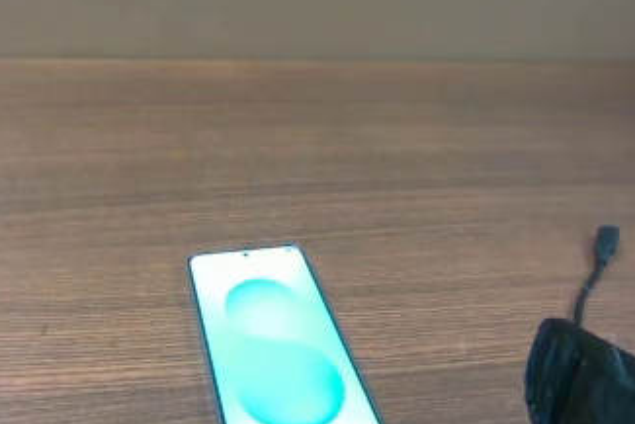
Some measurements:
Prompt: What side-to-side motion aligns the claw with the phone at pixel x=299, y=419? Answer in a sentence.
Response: Taken left-right from the claw, the phone at pixel x=299, y=419 is located 31 millimetres to the right.

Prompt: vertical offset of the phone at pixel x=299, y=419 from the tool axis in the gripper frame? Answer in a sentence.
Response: The vertical component of the phone at pixel x=299, y=419's offset from the gripper axis, in the wrist image, is 165 millimetres down.

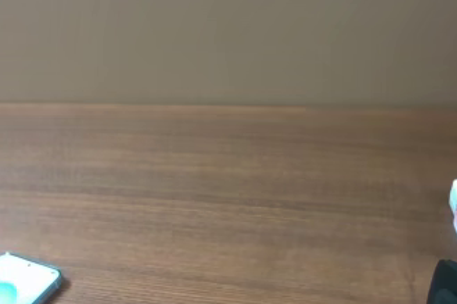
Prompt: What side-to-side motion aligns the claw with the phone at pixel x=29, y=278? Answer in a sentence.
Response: Taken left-right from the claw, the phone at pixel x=29, y=278 is located 143 millimetres to the left.

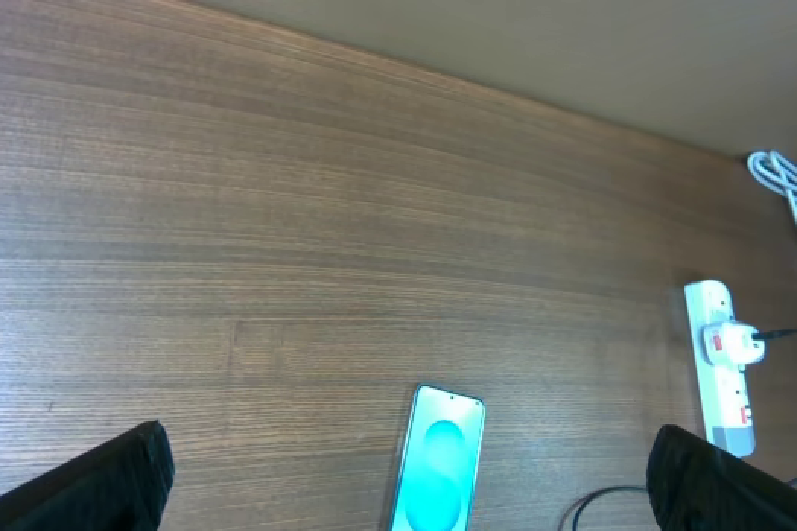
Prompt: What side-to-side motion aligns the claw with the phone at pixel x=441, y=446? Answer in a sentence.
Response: Taken left-right from the claw, the phone at pixel x=441, y=446 is located 21 millimetres to the right.

